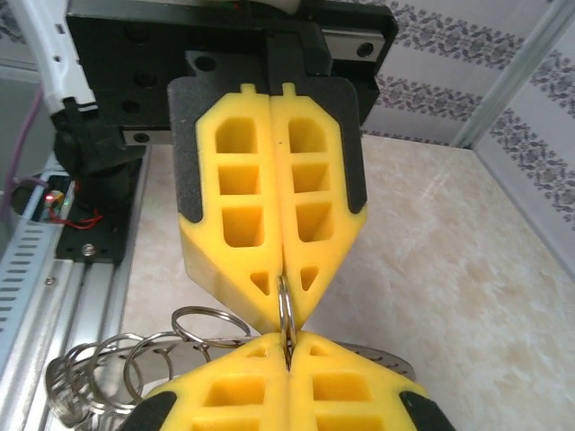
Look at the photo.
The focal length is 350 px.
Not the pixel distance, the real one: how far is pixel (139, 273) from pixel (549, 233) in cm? 73.8 cm
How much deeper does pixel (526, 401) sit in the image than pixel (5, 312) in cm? 8.3 cm
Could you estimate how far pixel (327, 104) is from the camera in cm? 10.0 cm
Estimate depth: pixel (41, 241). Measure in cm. 39.9 cm
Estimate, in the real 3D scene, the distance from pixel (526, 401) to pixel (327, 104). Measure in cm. 49.6 cm
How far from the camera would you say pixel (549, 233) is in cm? 68.4 cm
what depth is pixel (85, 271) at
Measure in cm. 39.2 cm
